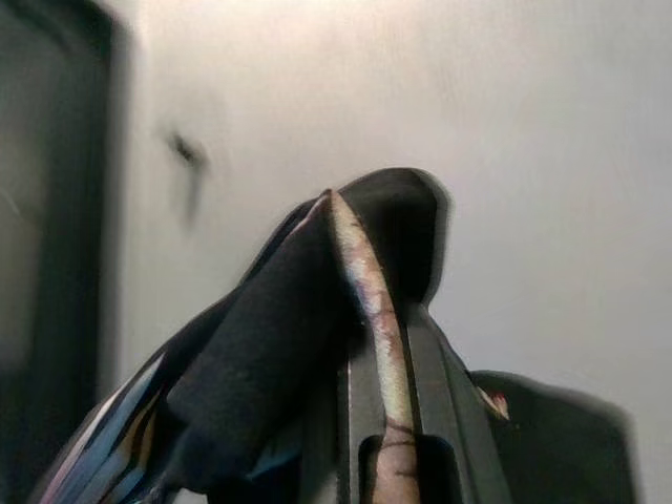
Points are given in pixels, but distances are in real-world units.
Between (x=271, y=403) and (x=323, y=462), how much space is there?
0.02m

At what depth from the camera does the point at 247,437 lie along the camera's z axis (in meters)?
0.08

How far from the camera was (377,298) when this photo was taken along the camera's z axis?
0.08m

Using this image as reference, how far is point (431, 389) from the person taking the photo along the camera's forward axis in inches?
2.80

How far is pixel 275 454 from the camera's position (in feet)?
0.25

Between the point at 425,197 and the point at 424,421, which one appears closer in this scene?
the point at 424,421

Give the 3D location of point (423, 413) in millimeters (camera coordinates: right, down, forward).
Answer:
(14, 27, 68)

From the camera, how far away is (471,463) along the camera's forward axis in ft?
0.21

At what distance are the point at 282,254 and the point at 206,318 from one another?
0.02 metres

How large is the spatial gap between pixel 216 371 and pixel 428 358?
0.04 m

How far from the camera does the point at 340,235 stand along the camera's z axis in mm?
85

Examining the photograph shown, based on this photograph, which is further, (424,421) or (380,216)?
(380,216)

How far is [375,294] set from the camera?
79 millimetres

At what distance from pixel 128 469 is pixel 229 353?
0.135ft

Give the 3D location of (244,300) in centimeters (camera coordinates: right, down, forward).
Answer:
(-1.8, 1.1, 8.5)

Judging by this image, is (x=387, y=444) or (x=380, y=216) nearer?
(x=387, y=444)

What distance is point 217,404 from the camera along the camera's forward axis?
8.0 centimetres

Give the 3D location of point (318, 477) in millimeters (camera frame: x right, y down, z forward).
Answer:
(-3, 34, 63)

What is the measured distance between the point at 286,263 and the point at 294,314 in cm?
1.1

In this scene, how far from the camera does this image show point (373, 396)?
7.0cm

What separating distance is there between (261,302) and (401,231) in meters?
0.04
